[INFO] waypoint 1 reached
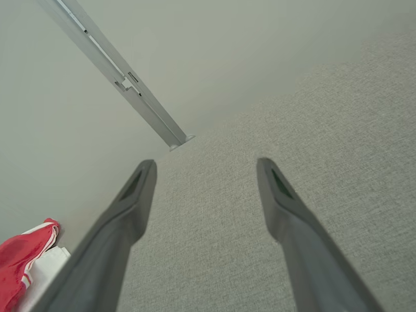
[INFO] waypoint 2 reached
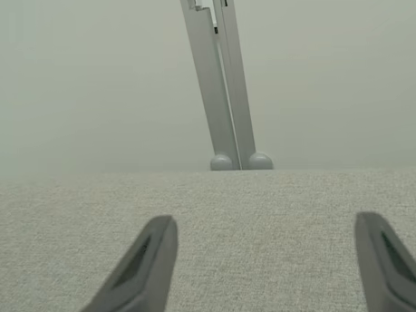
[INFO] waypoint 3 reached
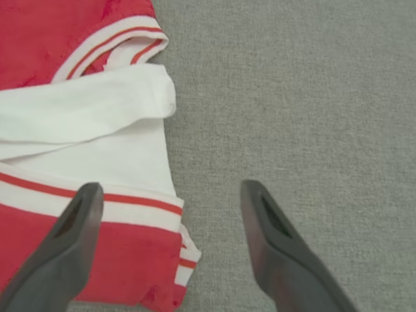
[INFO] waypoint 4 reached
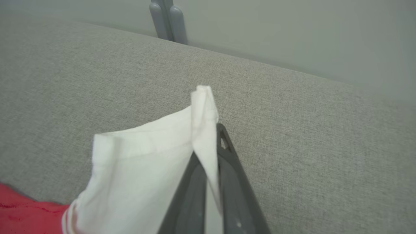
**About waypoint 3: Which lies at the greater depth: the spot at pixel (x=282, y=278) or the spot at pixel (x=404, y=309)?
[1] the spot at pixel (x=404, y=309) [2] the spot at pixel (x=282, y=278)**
1

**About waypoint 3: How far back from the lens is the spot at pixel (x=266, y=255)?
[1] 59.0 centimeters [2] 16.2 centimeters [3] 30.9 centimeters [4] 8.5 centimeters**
4

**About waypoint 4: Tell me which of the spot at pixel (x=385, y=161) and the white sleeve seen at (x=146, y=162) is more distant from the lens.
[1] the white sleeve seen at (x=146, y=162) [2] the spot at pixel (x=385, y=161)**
2

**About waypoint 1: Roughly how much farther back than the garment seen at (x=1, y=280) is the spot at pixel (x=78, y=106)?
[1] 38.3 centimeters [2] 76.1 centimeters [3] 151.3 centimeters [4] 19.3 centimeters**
1

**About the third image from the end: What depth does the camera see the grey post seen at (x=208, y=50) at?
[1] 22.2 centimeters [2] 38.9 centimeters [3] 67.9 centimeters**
3

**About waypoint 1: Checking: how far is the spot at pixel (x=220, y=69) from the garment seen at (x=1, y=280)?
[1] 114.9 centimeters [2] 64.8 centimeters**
2

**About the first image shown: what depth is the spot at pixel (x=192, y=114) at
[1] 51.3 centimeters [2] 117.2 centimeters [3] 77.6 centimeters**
3

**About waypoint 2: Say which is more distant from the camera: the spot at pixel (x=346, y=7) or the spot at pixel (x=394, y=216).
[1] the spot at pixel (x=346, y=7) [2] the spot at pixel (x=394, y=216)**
1

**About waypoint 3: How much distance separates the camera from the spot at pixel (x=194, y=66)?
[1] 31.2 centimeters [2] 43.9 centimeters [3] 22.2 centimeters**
3

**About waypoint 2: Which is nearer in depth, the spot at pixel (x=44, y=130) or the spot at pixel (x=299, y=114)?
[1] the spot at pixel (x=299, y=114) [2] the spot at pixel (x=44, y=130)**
1

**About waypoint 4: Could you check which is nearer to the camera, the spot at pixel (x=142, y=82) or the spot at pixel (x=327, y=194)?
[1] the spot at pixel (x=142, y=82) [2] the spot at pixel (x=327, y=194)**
2

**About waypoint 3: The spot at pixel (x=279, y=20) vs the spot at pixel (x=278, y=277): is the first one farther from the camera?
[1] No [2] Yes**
2

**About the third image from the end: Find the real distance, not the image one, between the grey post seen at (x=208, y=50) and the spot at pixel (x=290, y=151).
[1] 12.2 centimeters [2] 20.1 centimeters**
2

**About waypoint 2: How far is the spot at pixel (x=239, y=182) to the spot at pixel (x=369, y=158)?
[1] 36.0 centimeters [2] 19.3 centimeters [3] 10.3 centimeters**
1

